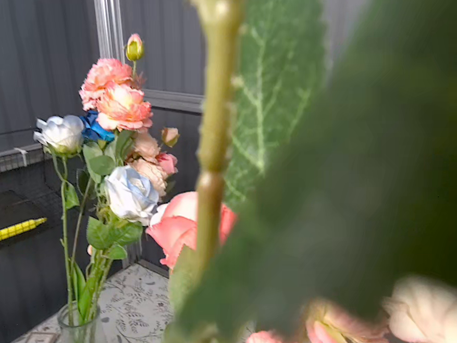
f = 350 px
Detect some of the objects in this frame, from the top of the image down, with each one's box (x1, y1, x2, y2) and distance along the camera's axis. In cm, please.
1. pale pink rose: [80, 58, 132, 110]; 49.1 cm
2. pale pink rose: [96, 83, 152, 131]; 45.6 cm
3. blue flower: [81, 111, 115, 142]; 53.7 cm
4. white rose: [34, 115, 84, 155]; 54.8 cm
5. pale pink rose: [130, 129, 160, 161]; 55.4 cm
6. pale pink rose: [156, 153, 177, 177]; 59.4 cm
7. pale pink rose: [130, 158, 168, 197]; 54.9 cm
8. white rose: [104, 166, 159, 225]; 44.1 cm

